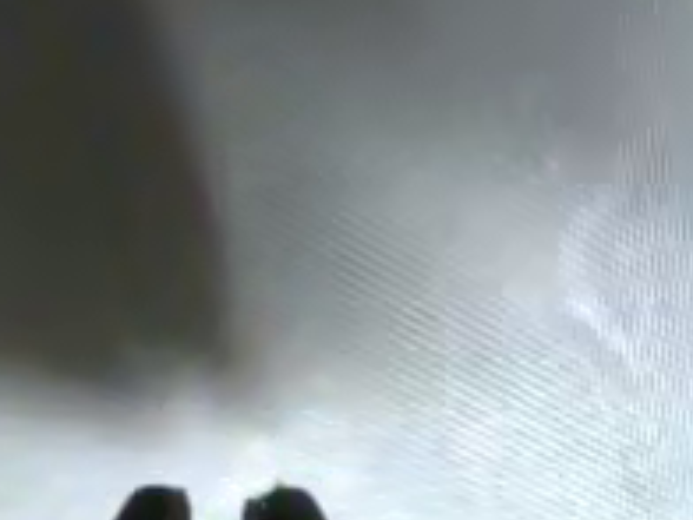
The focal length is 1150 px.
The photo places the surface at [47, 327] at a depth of 11.0 centimetres.
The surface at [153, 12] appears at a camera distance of 9.8 centimetres.
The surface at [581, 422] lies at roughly 12.4 centimetres from the camera.
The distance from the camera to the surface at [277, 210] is 10.8 centimetres.
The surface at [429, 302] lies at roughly 11.4 centimetres from the camera.
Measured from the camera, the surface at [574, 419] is 12.3 centimetres away.
